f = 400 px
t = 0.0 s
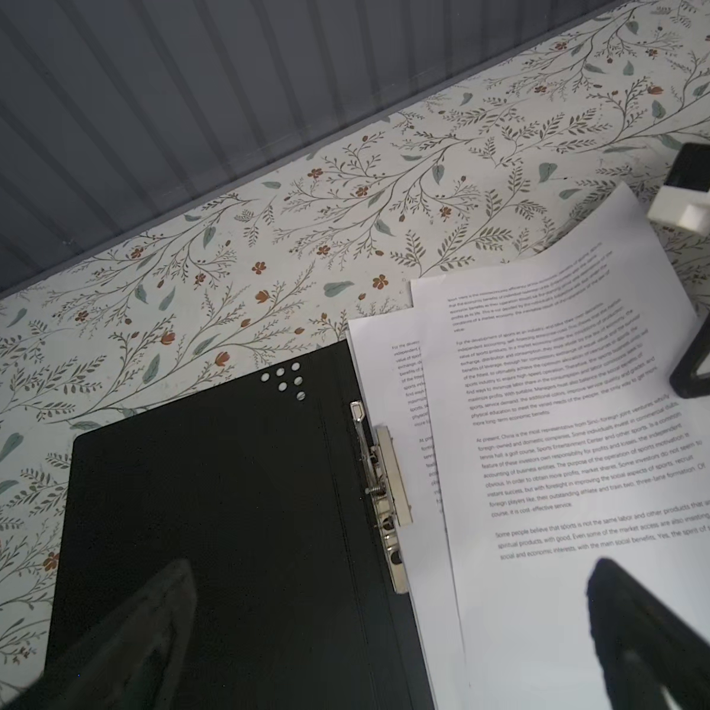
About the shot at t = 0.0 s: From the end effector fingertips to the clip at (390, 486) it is 20 cm.
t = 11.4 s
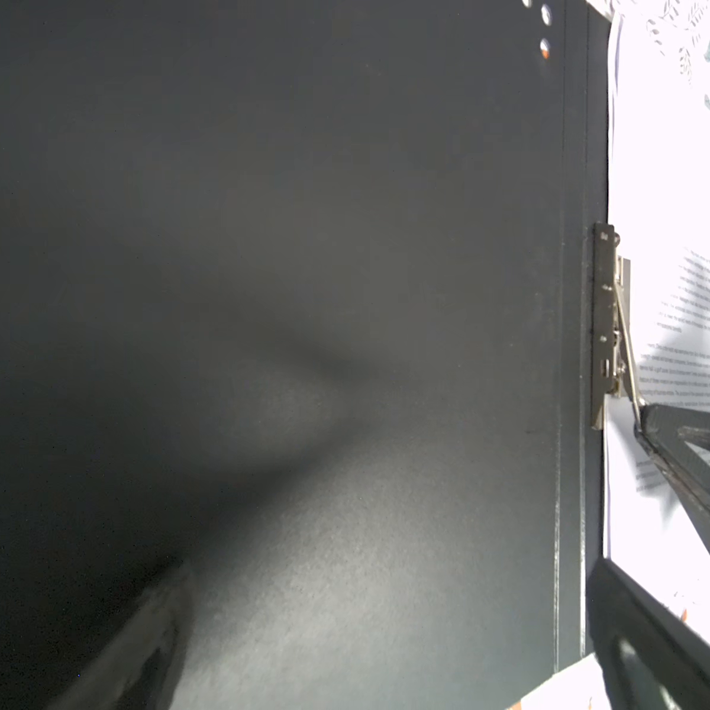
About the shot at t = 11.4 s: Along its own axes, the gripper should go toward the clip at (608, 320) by 11 cm to the right and 1 cm up.
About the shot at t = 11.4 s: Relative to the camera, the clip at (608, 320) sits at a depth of 20 cm.
